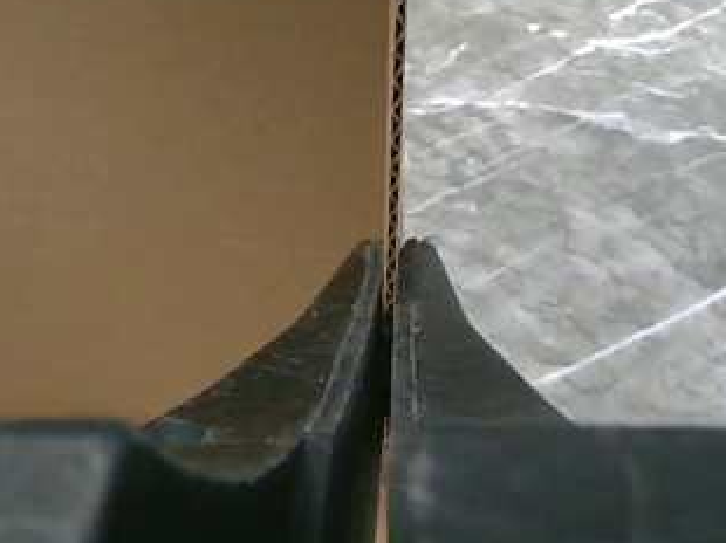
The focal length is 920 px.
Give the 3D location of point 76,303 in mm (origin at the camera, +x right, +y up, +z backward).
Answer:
(-65, -7, -218)

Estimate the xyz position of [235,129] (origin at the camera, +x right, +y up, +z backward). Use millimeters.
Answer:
(-24, 27, -172)

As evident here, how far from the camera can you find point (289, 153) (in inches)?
6.83

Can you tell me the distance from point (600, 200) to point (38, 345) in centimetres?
19.3

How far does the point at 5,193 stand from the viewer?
0.643ft

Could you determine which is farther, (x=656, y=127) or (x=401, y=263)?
(x=656, y=127)

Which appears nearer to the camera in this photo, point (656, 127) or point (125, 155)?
point (125, 155)

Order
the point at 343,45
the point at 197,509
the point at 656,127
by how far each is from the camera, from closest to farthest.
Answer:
the point at 197,509, the point at 343,45, the point at 656,127

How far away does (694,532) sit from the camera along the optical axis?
32mm

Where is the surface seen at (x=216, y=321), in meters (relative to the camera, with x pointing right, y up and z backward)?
(-0.033, -0.011, -0.215)

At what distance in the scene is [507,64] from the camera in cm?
34.7

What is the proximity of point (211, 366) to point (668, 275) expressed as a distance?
167 millimetres

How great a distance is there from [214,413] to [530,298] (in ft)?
0.798

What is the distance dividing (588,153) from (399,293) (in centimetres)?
23.0

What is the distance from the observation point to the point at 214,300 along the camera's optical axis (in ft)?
0.687

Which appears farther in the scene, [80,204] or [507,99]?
[507,99]

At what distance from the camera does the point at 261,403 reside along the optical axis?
0.086 metres

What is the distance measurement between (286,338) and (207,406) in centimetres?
2.0

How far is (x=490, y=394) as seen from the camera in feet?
0.284

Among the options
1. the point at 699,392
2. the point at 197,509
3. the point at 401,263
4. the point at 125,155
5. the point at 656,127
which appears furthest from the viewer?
the point at 656,127

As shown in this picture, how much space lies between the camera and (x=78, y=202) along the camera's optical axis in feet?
0.637

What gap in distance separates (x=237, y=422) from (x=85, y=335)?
0.512 feet

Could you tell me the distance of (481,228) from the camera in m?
0.326
